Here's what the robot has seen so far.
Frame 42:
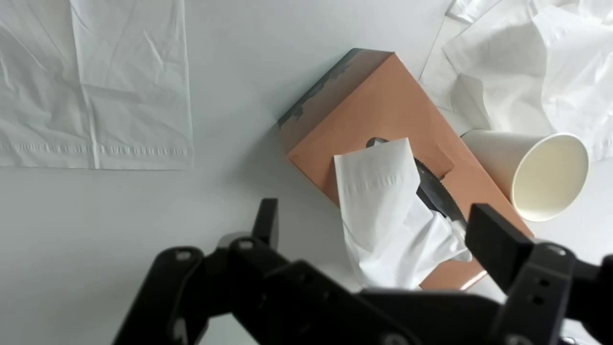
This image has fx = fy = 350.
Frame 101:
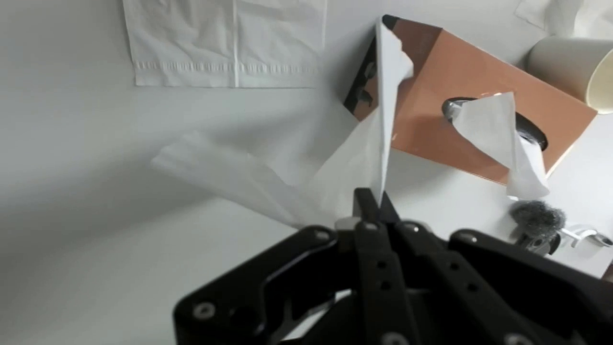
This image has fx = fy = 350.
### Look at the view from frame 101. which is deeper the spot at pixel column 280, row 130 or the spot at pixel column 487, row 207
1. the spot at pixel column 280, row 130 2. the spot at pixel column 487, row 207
2

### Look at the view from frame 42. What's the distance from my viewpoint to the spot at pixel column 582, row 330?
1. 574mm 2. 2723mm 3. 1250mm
1

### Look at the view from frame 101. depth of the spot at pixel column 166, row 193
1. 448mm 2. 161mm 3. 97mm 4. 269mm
1

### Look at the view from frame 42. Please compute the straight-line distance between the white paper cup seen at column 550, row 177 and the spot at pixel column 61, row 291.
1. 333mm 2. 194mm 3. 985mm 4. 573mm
4

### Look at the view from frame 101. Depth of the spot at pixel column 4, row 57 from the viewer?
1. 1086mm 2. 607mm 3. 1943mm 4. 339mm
4

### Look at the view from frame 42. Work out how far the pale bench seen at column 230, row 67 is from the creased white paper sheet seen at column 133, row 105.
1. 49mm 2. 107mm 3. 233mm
2

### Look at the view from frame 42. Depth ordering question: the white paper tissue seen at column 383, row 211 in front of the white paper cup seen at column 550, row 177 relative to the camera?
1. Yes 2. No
1

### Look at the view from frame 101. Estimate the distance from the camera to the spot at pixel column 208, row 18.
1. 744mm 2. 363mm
2

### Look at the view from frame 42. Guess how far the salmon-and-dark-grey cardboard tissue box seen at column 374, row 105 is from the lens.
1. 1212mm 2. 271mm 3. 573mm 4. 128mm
2

